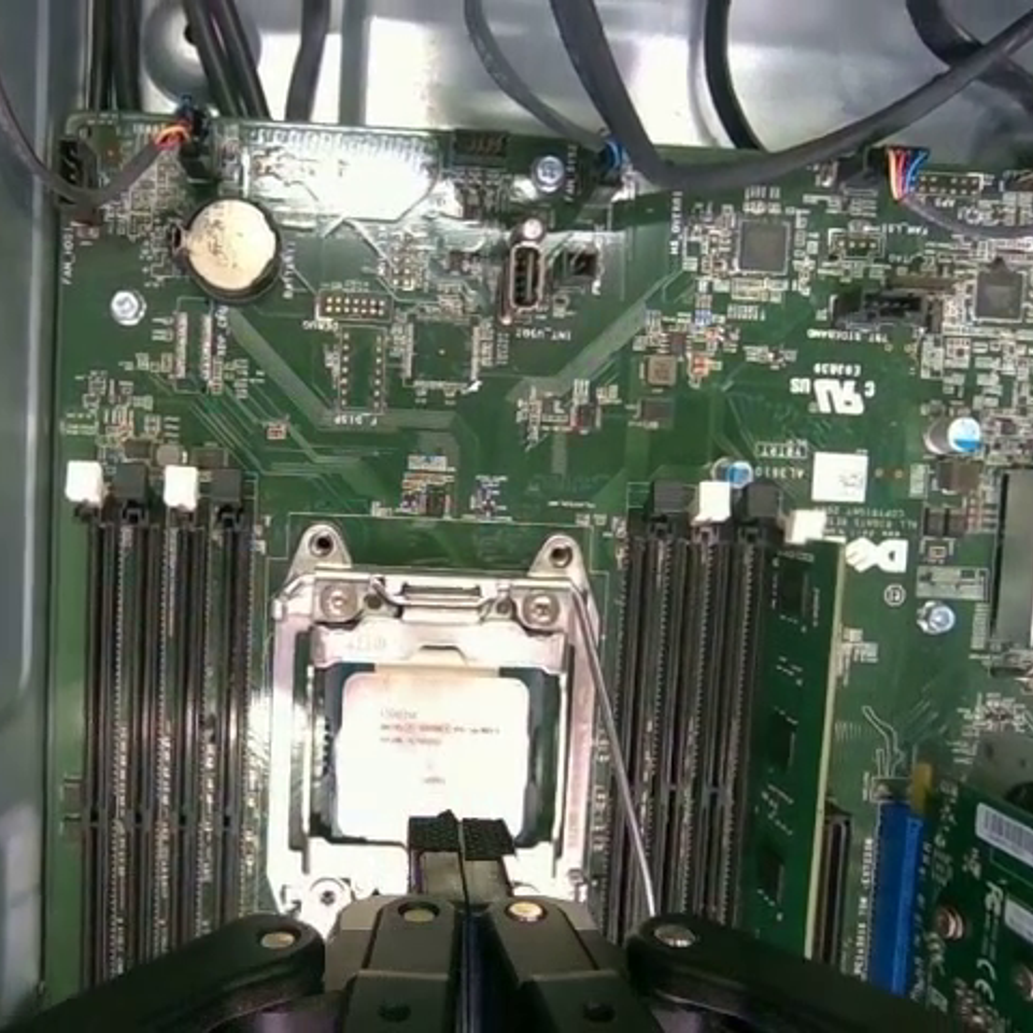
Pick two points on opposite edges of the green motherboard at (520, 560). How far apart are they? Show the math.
Physical size: about 22.9 cm
Edge pixels: (54, 560), (999, 560)
Apparent size = 999 - 54 = 945 px
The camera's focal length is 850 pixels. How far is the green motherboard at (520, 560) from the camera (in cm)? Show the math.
Distance = focal length * physical size / apparent size = 850 * 22.9 / 945 = 20.6 cm
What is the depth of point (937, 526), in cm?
20.5
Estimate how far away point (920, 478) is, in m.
0.206
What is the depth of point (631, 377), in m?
0.202
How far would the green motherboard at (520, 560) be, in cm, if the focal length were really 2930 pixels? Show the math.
Distance = focal length * physical size / apparent size = 2930 * 22.9 / 945 = 71.0 cm
